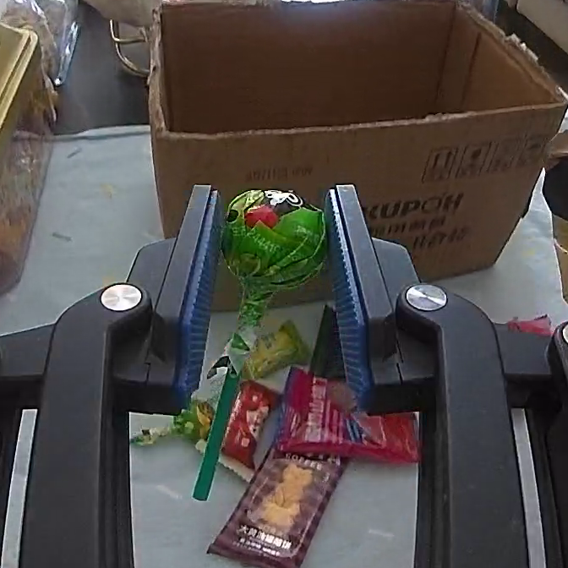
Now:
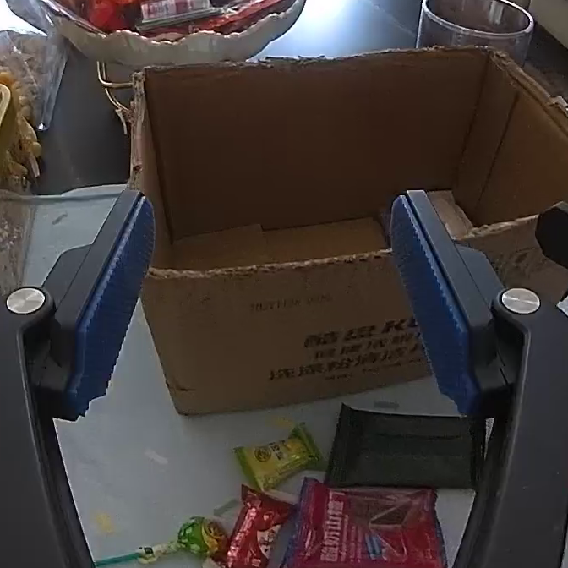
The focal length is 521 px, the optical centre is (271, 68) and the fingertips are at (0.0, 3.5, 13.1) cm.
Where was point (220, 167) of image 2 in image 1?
[220, 97]
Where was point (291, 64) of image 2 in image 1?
[283, 5]
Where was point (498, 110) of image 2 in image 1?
[464, 49]
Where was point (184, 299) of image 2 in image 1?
[192, 163]
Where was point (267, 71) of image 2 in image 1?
[263, 10]
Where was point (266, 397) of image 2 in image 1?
[258, 299]
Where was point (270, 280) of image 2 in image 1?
[263, 146]
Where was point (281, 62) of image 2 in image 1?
[275, 3]
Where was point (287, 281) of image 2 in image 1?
[276, 149]
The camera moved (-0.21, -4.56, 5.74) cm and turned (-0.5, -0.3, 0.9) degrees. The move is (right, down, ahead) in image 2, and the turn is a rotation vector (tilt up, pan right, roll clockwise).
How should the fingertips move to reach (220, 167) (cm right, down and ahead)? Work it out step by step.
Match in image 1: (220, 97)
Lens distortion: small
Corrected for the turn = (220, 97) rotated by (0.5, 0.3, -0.9) degrees = (223, 93)
Parallax in y = 93 - 167 = -74 px
Pixels from centre = 93 - 68 = 25 px
Depth = (focal length * move down - pixels from centre * move ahead) / parallax = (521 * (-4.56) - 25 * 5.74) / (-74) = (-2375.76 - 143.5) / (-74) = -2519.26 / (-74) = 34.0 cm
Right of the camera = (x - centre x) * depth / focal length = (220 - 271) * 34.0 / 521 = -3.3 cm
Down from the camera = (y - centre y) * depth / focal length = (167 - 68) * 34.0 / 521 = 6.5 cm
Offset = (right, down, depth) - fingertips = (-3.3, 6.5, 34.0) - (0.0, 3.5, 13.1) = (-3.3, 3.0, 20.9) cm
Between the fingers? no
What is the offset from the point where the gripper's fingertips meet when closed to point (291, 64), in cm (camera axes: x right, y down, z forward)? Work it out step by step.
Match in image 1: (283, 5)
Lens distortion: small
Corrected for the turn = (283, 5) rotated by (0.5, 0.3, -0.9) degrees = (285, 0)
Parallax in y = 0 - 64 = -64 px
Pixels from centre = 0 - 68 = -68 px
Depth = (focal length * move down - pixels from centre * move ahead) / parallax = (521 * (-4.56) - (-68) * 5.74) / (-64) = (-2375.76 - (-390.32)) / (-64) = -1985.44 / (-64) = 31.0 cm
Right of the camera = (x - centre x) * depth / focal length = (291 - 271) * 31.0 / 521 = 1.2 cm
Down from the camera = (y - centre y) * depth / focal length = (64 - 68) * 31.0 / 521 = -0.2 cm
Offset = (right, down, depth) - fingertips = (1.2, -0.2, 31.0) - (0.0, 3.5, 13.1) = (1.2, -3.7, 17.9) cm
Between the fingers? no
